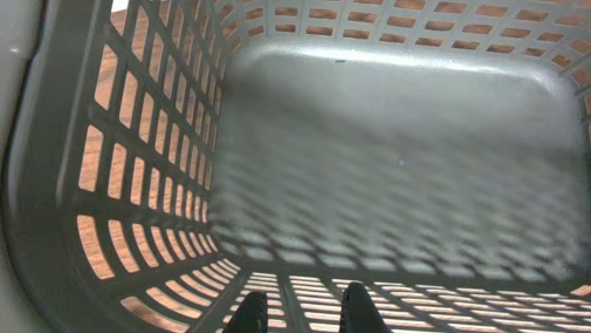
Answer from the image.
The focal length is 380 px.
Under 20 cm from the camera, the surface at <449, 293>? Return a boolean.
False

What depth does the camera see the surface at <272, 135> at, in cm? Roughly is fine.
Approximately 36 cm.

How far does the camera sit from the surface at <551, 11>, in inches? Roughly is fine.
Approximately 13 in.

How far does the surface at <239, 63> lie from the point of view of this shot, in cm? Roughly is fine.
Approximately 37 cm.

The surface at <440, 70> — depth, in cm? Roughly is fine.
Approximately 39 cm.

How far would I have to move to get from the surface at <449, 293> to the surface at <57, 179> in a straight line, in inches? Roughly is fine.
Approximately 13 in.

